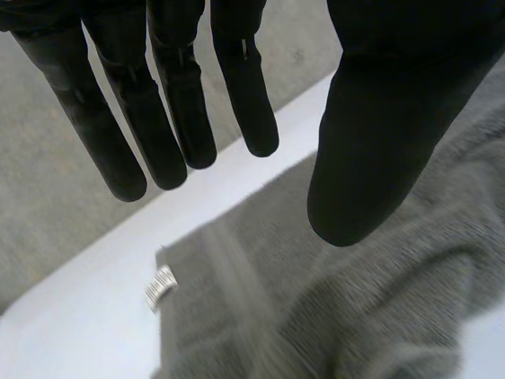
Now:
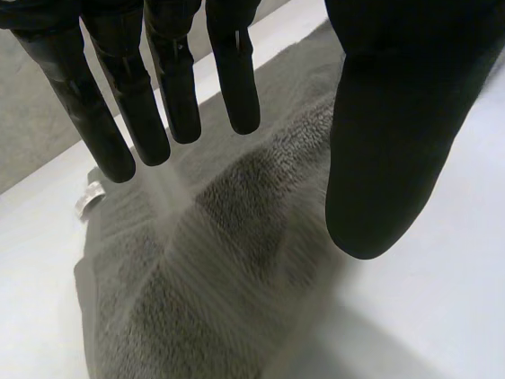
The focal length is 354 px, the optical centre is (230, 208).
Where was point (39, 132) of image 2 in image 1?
[105, 202]
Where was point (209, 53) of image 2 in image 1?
hidden
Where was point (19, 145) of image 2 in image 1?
[87, 214]
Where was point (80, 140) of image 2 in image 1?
[142, 208]
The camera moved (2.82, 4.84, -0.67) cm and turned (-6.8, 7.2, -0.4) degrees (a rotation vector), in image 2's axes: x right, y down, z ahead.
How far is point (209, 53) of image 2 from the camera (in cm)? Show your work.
In image 1: hidden, so can't triangulate
Depth ≈ 74.8 cm
